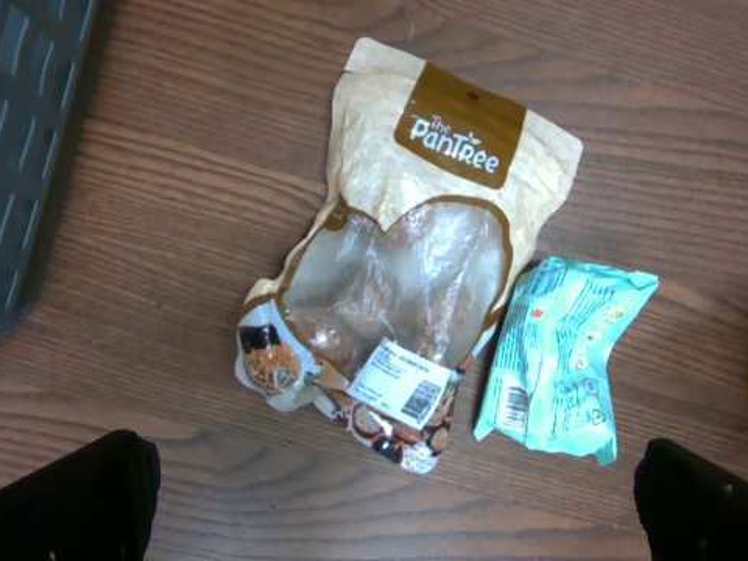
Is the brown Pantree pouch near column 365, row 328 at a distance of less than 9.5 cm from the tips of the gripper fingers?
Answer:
No
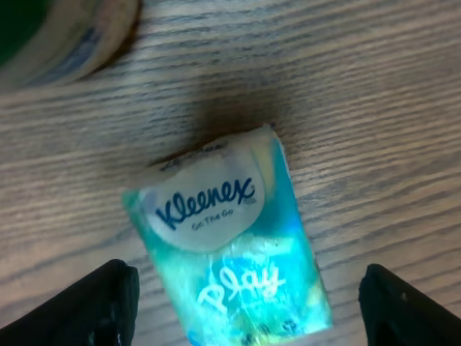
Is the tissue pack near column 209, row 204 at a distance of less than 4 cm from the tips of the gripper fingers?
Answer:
Yes
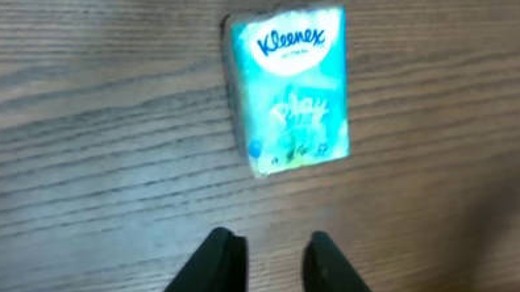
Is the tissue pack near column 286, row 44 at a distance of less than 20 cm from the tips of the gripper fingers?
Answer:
Yes
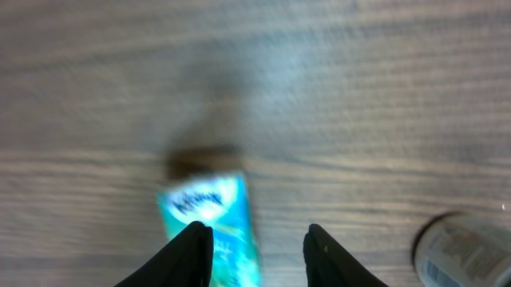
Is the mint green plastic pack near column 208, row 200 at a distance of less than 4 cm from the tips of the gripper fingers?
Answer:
No
